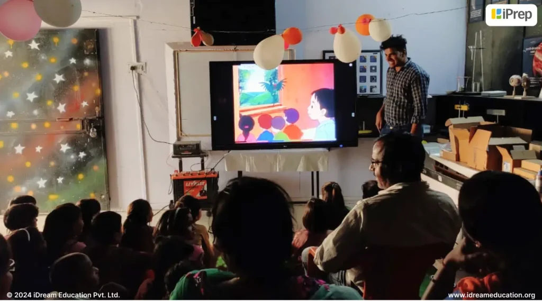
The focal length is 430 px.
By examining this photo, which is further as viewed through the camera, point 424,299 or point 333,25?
point 333,25

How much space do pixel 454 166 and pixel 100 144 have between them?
357cm

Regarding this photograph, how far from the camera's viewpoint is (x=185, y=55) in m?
4.54

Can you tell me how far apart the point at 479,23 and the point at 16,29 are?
13.7 ft

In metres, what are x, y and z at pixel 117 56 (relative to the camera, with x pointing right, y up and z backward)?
(-1.66, 1.01, -4.61)

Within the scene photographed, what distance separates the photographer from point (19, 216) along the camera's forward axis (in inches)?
86.0

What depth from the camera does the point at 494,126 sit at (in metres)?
3.31

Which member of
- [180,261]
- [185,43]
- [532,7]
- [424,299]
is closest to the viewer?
[424,299]

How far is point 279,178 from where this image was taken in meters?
4.89

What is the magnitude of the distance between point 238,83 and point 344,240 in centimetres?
299

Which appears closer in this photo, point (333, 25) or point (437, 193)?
point (437, 193)

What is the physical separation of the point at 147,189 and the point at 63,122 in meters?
1.15

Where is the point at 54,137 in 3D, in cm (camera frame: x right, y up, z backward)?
(-234, 14, -462)

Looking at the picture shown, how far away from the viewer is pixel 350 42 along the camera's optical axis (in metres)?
3.40

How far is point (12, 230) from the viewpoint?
219 cm

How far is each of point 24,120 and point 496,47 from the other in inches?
193

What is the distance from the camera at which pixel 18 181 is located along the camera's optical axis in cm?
465

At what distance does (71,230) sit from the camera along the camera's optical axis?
6.77 feet

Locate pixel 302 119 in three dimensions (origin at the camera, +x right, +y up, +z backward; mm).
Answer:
(319, 316, -4320)

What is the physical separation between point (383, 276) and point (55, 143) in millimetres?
4202

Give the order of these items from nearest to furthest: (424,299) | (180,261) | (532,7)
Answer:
1. (424,299)
2. (180,261)
3. (532,7)

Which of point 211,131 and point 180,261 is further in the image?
point 211,131

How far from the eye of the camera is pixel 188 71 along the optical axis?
4.57m
